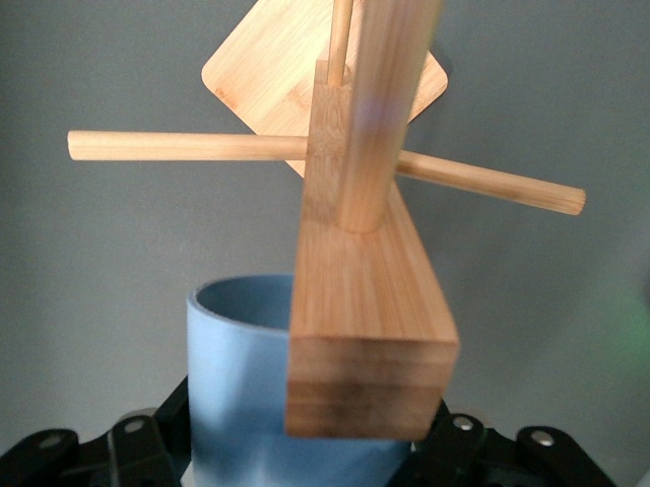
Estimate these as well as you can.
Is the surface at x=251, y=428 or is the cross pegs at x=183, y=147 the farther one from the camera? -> the cross pegs at x=183, y=147
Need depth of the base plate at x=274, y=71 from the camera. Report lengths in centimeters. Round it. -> 33 cm
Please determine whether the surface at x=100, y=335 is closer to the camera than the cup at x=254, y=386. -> nope
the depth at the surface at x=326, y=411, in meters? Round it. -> 0.07 m
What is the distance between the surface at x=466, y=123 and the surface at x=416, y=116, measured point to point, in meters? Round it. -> 0.05 m
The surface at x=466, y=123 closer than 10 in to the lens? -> nope
